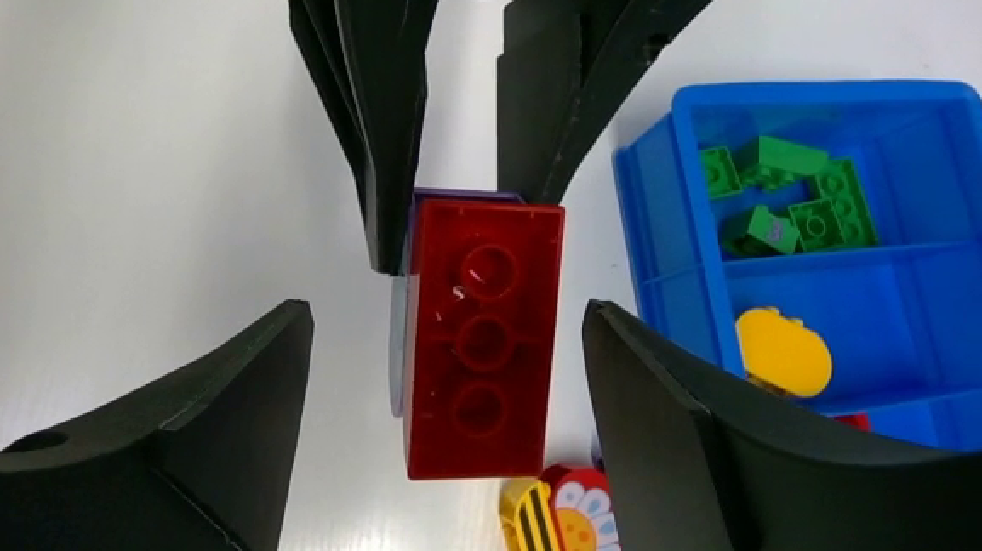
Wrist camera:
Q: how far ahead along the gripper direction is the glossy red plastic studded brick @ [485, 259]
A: 1.1 cm
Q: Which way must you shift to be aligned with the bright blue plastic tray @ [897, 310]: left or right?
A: right
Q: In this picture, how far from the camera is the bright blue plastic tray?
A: 42.9 cm
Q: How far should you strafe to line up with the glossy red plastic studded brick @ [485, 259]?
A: 0.9 cm to the right
